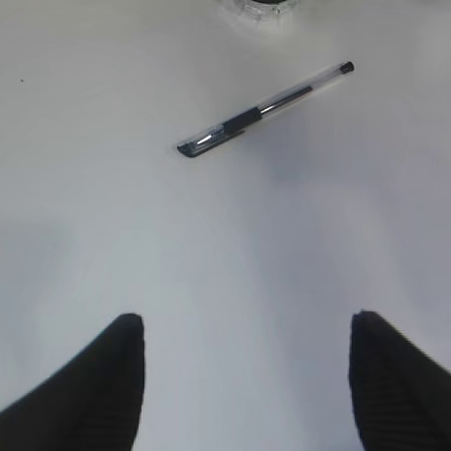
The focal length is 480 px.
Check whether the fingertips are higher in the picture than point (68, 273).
No
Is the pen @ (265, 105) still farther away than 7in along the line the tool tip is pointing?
Yes
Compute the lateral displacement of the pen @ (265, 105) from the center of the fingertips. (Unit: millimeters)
17mm right
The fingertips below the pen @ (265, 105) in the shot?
Yes
